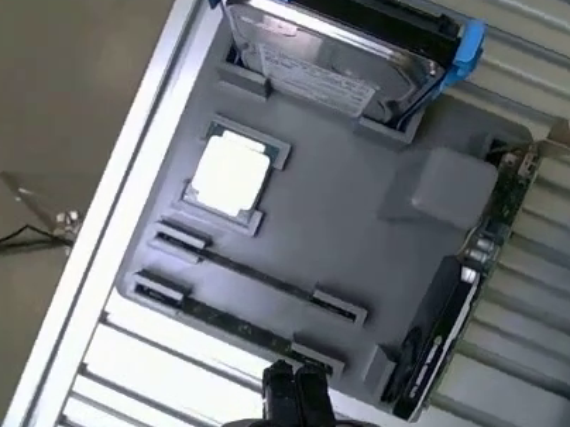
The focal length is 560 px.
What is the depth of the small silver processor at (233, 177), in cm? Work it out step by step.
Physical size ≈ 6.0 cm
Edges: (217, 216), (253, 130)
Size in pixels = √((253 − 217)² + (216 − 130)²) = 93 px
Distance = focal length × physical size / size in pixels = 560 × 6.0 / 93 = 36.1 cm
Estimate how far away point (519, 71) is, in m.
0.361
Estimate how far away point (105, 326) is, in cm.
38.3
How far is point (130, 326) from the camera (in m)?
0.385
